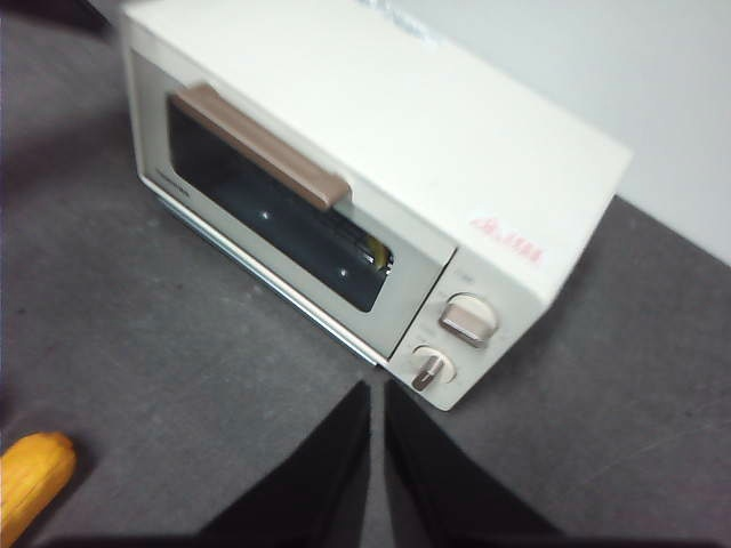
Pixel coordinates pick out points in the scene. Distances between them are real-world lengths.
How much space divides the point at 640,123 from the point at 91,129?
654 millimetres

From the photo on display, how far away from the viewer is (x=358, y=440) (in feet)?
0.30

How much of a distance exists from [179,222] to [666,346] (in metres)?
0.55

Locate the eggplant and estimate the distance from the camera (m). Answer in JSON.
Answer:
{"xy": [374, 257], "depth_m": 0.373}

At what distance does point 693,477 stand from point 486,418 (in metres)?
0.21

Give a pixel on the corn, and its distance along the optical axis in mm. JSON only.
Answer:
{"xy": [27, 478], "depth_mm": 319}

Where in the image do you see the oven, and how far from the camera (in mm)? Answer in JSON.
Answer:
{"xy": [376, 137], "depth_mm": 346}

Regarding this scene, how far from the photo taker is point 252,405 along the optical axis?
42.3 centimetres

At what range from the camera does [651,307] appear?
2.036ft

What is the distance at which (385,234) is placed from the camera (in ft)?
1.14

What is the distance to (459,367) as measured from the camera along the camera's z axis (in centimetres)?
38.6

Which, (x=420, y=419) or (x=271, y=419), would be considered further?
(x=271, y=419)

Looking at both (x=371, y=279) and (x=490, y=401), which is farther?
(x=490, y=401)

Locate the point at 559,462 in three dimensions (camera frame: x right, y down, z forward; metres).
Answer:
(0.167, 0.173, 0.470)

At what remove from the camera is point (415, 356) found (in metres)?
0.41

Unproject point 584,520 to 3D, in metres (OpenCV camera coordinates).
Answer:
(0.180, 0.213, 0.444)

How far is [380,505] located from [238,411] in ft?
0.44

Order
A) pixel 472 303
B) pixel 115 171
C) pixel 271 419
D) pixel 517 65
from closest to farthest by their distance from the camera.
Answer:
pixel 472 303, pixel 271 419, pixel 115 171, pixel 517 65

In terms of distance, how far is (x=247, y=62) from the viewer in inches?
14.08

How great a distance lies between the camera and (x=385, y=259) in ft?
1.20
